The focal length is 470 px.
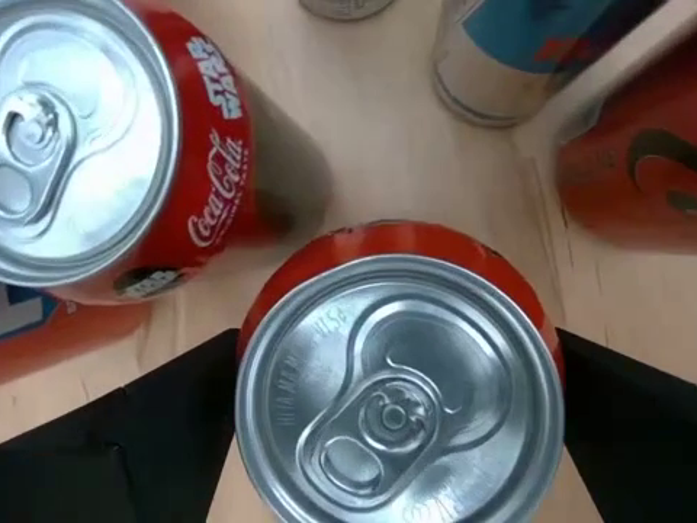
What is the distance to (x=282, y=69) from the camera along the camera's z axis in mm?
195

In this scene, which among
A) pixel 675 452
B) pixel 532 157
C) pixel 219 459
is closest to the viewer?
pixel 675 452

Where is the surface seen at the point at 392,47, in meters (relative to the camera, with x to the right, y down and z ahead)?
(0.018, -0.086, 0.189)

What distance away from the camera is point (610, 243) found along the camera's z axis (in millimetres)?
180

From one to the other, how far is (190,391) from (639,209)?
0.120 metres

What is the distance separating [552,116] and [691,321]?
0.319ft

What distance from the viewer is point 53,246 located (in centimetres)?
7.9

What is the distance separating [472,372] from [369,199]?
4.90 inches

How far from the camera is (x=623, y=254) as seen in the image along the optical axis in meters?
0.184

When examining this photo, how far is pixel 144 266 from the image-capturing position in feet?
0.286

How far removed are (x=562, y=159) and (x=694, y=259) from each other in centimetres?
6.7

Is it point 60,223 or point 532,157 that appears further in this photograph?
point 532,157

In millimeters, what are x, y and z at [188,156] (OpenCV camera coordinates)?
(-29, -19, 84)

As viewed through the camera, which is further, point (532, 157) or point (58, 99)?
point (532, 157)

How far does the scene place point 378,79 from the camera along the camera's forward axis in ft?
0.625

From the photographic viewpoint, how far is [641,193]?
119 millimetres

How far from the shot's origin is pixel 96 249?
0.079m
